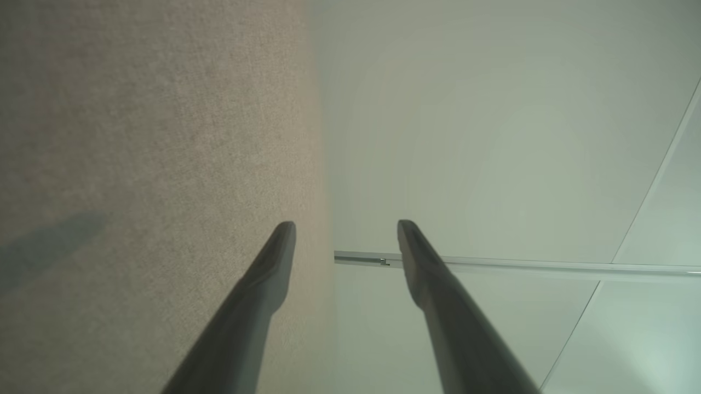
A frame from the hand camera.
The table at pixel (137,137) and point (619,365): which of them is farther from the lens?

point (619,365)

Point (571,213) and point (274,59): which of them is farther from the lens?

point (571,213)

Point (355,319) and point (644,114): which of them is farther from the lens?

point (355,319)

So how far away from us is point (617,163) in this picture?

69.9 centimeters

What's the z-distance of point (365,149) from the camera?

78.3 centimeters

Give the 3D distance separating the table at pixel (137,137) and point (644,114).

100.0 centimeters

